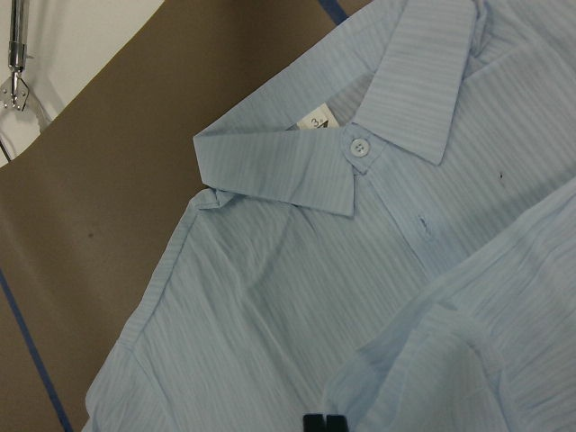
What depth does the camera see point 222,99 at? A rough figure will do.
Looks like 13 in.
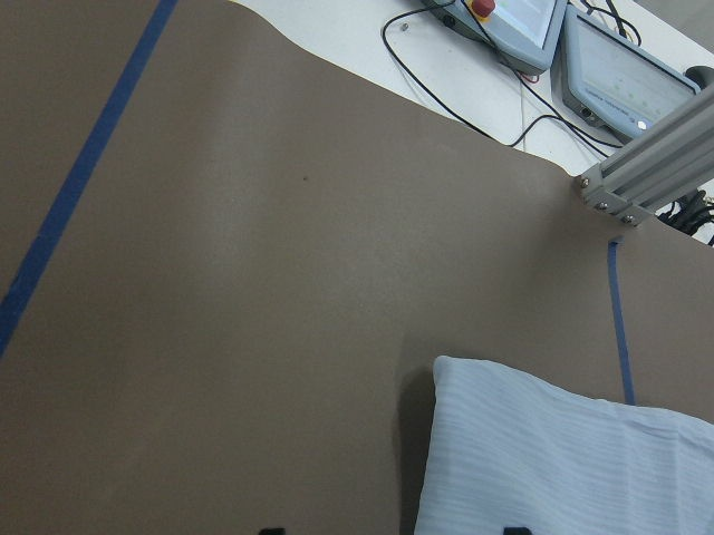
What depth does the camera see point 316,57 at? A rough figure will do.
Looks like 16 in.
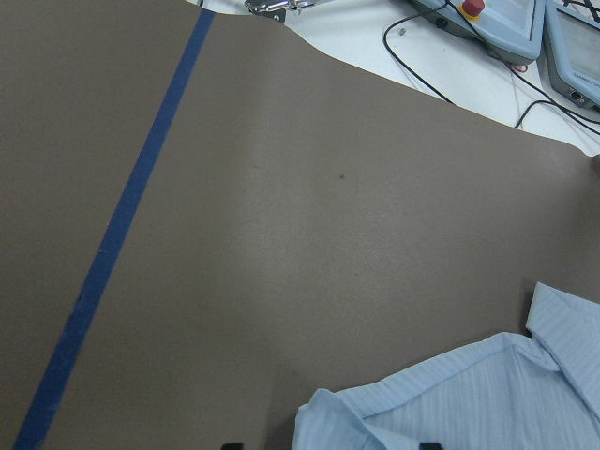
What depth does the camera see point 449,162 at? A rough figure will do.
Looks like 13 in.
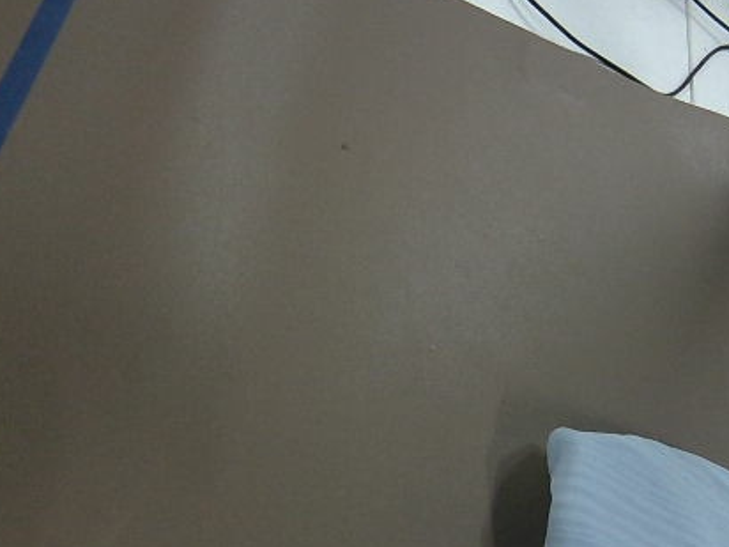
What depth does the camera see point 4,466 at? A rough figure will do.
Looks like 10 in.
